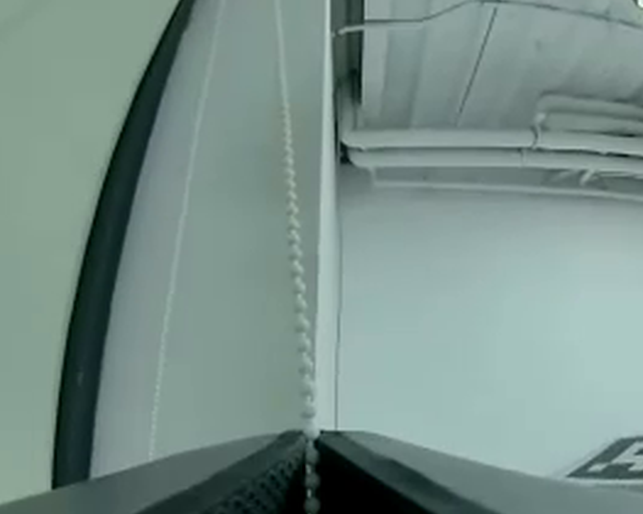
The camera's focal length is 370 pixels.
Which one's further back, point [135, 383] or point [634, 106]?
(1) point [634, 106]
(2) point [135, 383]

1

Report the depth difference of point [470, 104] with respect to point [507, 45].
(1) 0.67m
(2) 0.39m

2

please estimate depth for point [407, 346]
(1) 0.49m
(2) 1.18m
(3) 1.84m
(4) 0.76m

3

